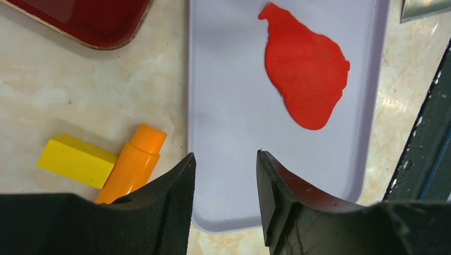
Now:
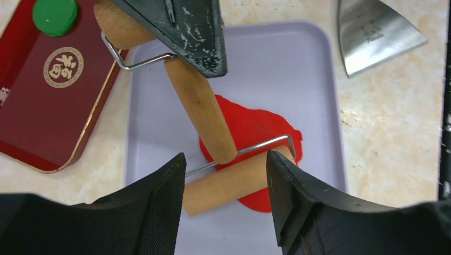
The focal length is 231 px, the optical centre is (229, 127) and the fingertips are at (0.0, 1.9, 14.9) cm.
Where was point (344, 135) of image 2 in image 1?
[382, 73]
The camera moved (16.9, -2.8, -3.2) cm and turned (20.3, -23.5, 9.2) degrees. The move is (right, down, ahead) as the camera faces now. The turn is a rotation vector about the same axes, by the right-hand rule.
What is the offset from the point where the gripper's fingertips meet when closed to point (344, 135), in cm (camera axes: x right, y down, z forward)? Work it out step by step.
Same point in image 1: (382, 73)
Lens distortion: small
With the camera's turn undone = (382, 73) rotated by (-20.3, 23.5, -9.2) degrees = (556, 107)
Parallax in x = 556 - 344 = 212 px
Pixels from centre = 556 - 229 = 327 px
Depth = (focal length * move right - pixels from centre * move ahead) / parallax = (231 * 16.9 - 327 * (-3.2)) / 212 = (3903.9 - (-1046.4)) / 212 = 4950.3 / 212 = 23.4 cm
Right of the camera ~ 11.9 cm
Down from the camera ~ 0.8 cm
Offset = (right, down, depth) - fingertips = (11.9, 0.8, 23.4) - (0.0, 1.9, 14.9) = (11.9, -1.1, 8.5) cm
Would closing now pinch that exact spot? no
